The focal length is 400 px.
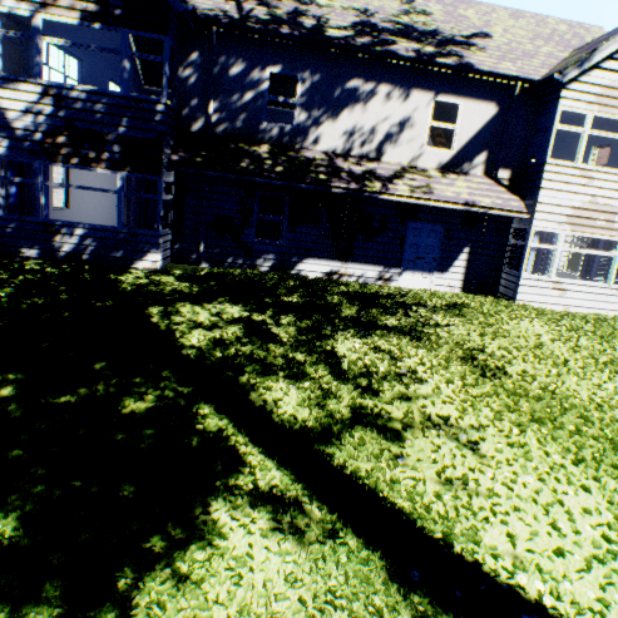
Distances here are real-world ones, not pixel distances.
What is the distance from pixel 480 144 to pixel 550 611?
39.3 feet

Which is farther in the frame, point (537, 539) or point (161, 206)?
point (161, 206)

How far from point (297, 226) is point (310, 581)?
1017cm

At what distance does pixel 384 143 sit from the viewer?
39.3ft

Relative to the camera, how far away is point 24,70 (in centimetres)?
1116

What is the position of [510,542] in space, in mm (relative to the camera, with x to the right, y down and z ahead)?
(2200, 2515, 4379)

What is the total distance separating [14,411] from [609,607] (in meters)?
6.92

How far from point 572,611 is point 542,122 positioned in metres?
21.1

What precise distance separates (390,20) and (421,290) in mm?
9095

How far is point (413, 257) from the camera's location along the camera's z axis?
1302 centimetres

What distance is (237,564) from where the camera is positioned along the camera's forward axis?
152 inches

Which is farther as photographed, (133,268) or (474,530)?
(133,268)

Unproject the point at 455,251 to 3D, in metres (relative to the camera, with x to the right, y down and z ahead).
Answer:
(4.92, -1.95, 12.97)

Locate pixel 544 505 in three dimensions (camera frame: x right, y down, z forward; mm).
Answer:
(2865, 2371, 4828)

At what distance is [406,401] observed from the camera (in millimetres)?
6579

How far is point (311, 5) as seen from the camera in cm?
1243

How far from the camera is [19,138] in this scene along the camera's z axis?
35.0 ft

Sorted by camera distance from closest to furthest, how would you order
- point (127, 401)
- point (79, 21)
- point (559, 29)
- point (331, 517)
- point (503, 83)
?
point (331, 517) → point (127, 401) → point (79, 21) → point (503, 83) → point (559, 29)

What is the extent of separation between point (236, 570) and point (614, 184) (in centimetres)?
1401

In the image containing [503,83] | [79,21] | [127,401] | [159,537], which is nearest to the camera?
[159,537]

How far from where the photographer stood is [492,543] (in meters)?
4.36

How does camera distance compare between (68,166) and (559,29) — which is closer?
(68,166)

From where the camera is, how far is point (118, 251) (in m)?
11.5
